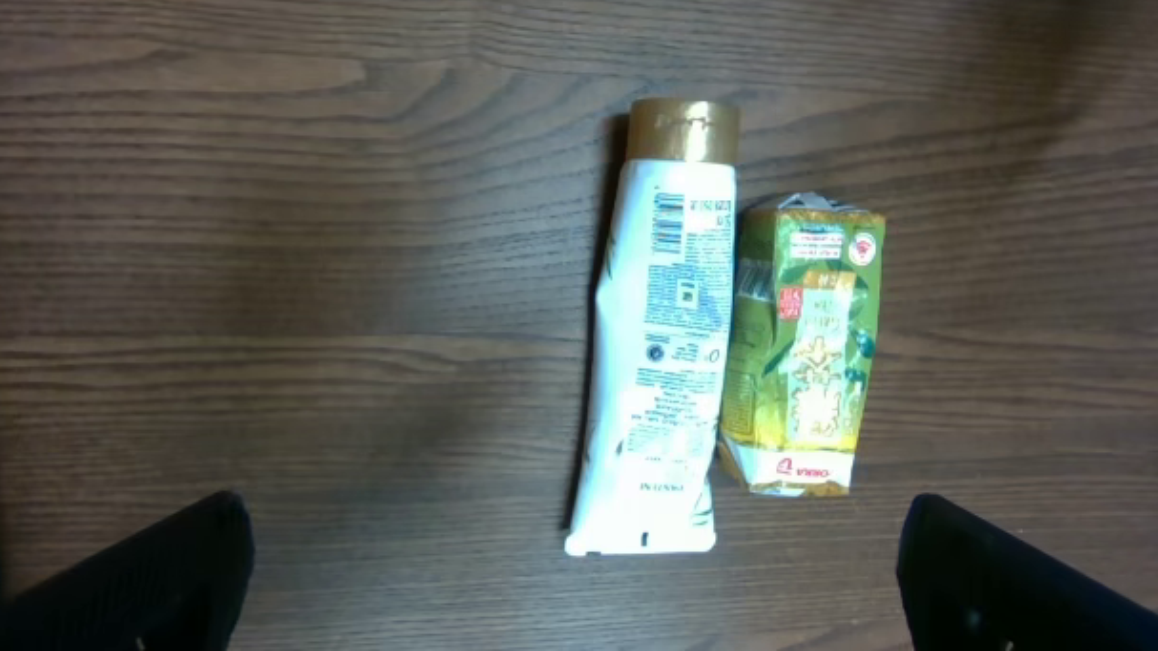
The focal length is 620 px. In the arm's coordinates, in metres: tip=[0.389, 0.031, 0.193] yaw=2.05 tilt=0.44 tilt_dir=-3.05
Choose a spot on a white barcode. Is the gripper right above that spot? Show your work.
White barcode: at (670, 203)
Going straight down, the gripper lands at: (489, 359)
Offset right in the image ≈ 0.072 m
Offset up in the image ≈ 0.070 m
Image right, in the arm's axes = (cos(yaw), sin(yaw)) = (cos(2.05), sin(2.05)) = (-0.461, 0.887)
Image up, in the arm's axes = (-sin(yaw), cos(yaw)) = (-0.887, -0.461)
Move = offset right · image right + offset up · image up = 0.072 · (-0.461, 0.887) + 0.070 · (-0.887, -0.461) = (-0.095, 0.032) m
Target = tip + move = (0.389, 0.031) + (-0.095, 0.032) = (0.294, 0.063) m
Length of the move = √((-0.095)² + 0.032²) = 0.100 m
Lined up (within 0.02 m)? 0.100 ≥ 0.02, so no
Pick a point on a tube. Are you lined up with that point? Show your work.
Tube: at (641, 514)
Going straight down, the gripper lands at: (489, 359)
Offset right in the image ≈ 0.068 m
Offset up in the image ≈ -0.070 m
Image right, in the arm's axes = (cos(yaw), sin(yaw)) = (cos(2.05), sin(2.05)) = (-0.461, 0.887)
Image up, in the arm's axes = (-sin(yaw), cos(yaw)) = (-0.887, -0.461)
Move = offset right · image right + offset up · image up = 0.068 · (-0.461, 0.887) + (-0.070) · (-0.887, -0.461) = (0.031, 0.093) m
Target = tip + move = (0.389, 0.031) + (0.031, 0.093) = (0.420, 0.124) m
Length of the move = √(0.031² + 0.093²) = 0.098 m
Lined up (within 0.02 m)? 0.098 ≥ 0.02, so no
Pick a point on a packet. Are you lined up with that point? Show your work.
Packet: at (806, 304)
Going straight down, the gripper lands at: (489, 359)
Offset right in the image ≈ 0.128 m
Offset up in the image ≈ 0.028 m
Image right, in the arm's axes = (cos(yaw), sin(yaw)) = (cos(2.05), sin(2.05)) = (-0.461, 0.887)
Image up, in the arm's axes = (-sin(yaw), cos(yaw)) = (-0.887, -0.461)
Move = offset right · image right + offset up · image up = 0.128 · (-0.461, 0.887) + 0.028 · (-0.887, -0.461) = (-0.084, 0.101) m
Target = tip + move = (0.389, 0.031) + (-0.084, 0.101) = (0.305, 0.132) m
Length of the move = √((-0.084)² + 0.101²) = 0.131 m
Lined up (within 0.02 m)? 0.131 ≥ 0.02, so no
